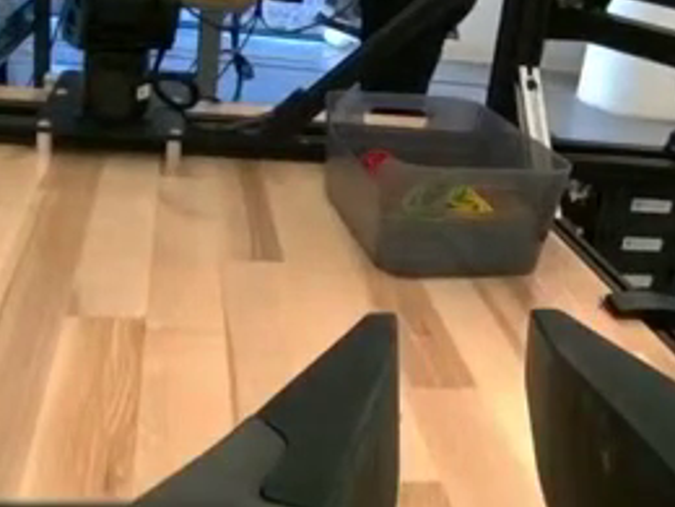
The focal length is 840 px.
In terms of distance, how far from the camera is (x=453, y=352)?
0.491 meters

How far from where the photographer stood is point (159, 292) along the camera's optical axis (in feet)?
1.697

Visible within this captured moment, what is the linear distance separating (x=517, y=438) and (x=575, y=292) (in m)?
0.190

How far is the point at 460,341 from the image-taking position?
0.502 metres

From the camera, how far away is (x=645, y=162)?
0.837 meters

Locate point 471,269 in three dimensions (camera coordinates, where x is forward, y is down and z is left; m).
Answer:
(0.591, 0.011, -0.095)

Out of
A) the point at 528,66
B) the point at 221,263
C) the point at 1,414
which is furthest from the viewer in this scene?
the point at 528,66

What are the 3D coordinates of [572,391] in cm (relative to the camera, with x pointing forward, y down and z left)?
(8.7, 1.4, -2.5)

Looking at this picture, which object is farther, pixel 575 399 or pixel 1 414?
pixel 1 414

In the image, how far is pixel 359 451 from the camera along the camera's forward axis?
7.0 centimetres

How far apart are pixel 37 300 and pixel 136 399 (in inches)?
4.54

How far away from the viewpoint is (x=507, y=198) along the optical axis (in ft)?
1.883

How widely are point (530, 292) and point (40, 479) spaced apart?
0.338 metres

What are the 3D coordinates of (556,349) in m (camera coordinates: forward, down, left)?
(0.092, 0.011, -0.024)

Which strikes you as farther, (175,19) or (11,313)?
(175,19)

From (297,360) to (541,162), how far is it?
0.883 feet

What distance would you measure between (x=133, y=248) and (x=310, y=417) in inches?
20.15

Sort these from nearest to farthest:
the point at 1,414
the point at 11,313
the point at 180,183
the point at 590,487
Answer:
the point at 590,487 < the point at 1,414 < the point at 11,313 < the point at 180,183

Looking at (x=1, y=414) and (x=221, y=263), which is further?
(x=221, y=263)

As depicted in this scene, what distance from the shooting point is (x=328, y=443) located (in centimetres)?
7.1

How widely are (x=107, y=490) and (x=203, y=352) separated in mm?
116

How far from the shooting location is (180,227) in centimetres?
61.1

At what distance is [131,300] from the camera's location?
0.507 metres
